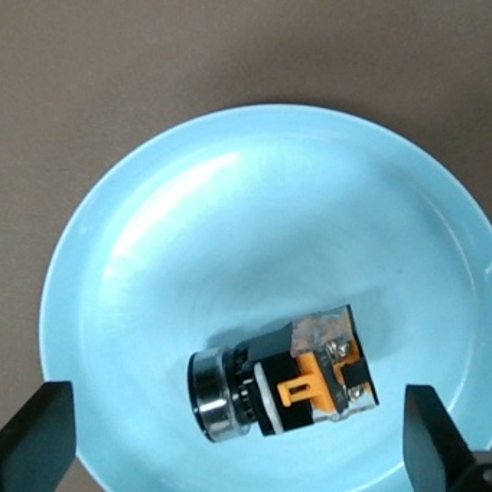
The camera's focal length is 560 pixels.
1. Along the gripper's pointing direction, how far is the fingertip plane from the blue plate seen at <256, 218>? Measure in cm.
6.2
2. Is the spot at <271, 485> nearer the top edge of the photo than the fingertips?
no
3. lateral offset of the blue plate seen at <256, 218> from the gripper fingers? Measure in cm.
0.3 to the right
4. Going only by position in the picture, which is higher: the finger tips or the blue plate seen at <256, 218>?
the blue plate seen at <256, 218>
